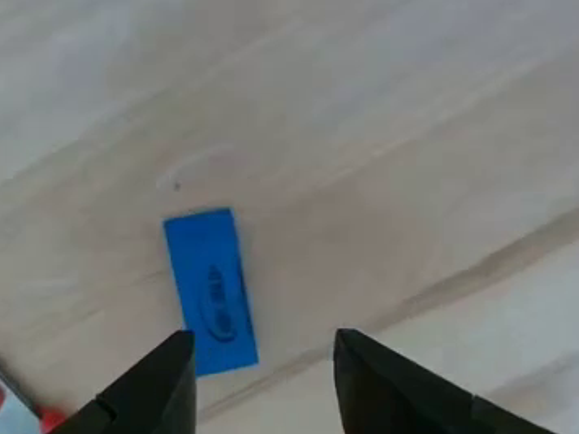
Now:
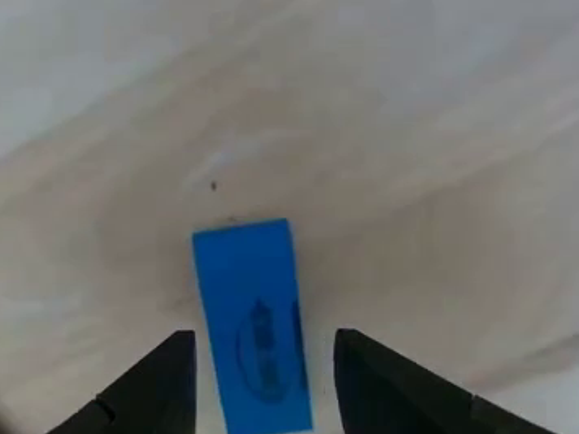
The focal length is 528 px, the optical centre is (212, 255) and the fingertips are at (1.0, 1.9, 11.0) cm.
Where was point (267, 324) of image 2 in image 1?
[219, 283]
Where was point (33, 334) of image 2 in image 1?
[44, 304]
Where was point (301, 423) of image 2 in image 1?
[250, 359]
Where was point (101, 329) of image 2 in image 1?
[94, 298]
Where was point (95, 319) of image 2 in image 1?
[89, 291]
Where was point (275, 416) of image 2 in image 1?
[230, 354]
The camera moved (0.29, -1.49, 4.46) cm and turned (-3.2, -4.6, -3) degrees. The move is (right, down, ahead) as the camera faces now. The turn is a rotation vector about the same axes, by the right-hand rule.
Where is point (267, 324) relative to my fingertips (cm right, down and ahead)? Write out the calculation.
Match in image 1: (219, 283)
Lens distortion: small
With the camera's turn undone = (219, 283) rotated by (3.2, 4.6, 3) degrees = (261, 255)
Shift in y = 255 − 324 = -69 px
Pixels from centre = 255 − 255 = 0 px
Depth = (focal length × move down − pixels from centre × move ahead) / shift = (528 × (-1.49) − 0 × 4.46) / (-69) = (-786.72 − 0) / (-69) = -786.72 / (-69) = 11.4 cm
Right of the camera = (x − centre x) × depth / focal length = (267 − 212) × 11.4 / 528 = 1.2 cm
Down from the camera = (y − centre y) × depth / focal length = (324 − 255) × 11.4 / 528 = 1.5 cm
Offset = (right, down, depth) − fingertips = (1.2, 1.5, 11.4) − (1.0, 1.9, 11.0) = (0.2, -0.4, 0.4) cm
Between the fingers? maybe
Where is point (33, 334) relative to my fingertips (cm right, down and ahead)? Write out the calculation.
Match in image 1: (44, 304)
Lens distortion: small
With the camera's turn undone = (44, 304) rotated by (3.2, 4.6, 3) degrees = (89, 266)
Shift in y = 266 − 334 = -68 px
Pixels from centre = 266 − 255 = 11 px
Depth = (focal length × move down − pixels from centre × move ahead) / shift = (528 × (-1.49) − 11 × 4.46) / (-68) = (-786.72 − 49.06) / (-68) = -835.78 / (-68) = 12.3 cm
Right of the camera = (x − centre x) × depth / focal length = (33 − 212) × 12.3 / 528 = -4.2 cm
Down from the camera = (y − centre y) × depth / focal length = (334 − 255) × 12.3 / 528 = 1.8 cm
Offset = (right, down, depth) − fingertips = (-4.2, 1.8, 12.3) − (1.0, 1.9, 11.0) = (-5.2, -0.1, 1.3) cm
Between the fingers? no
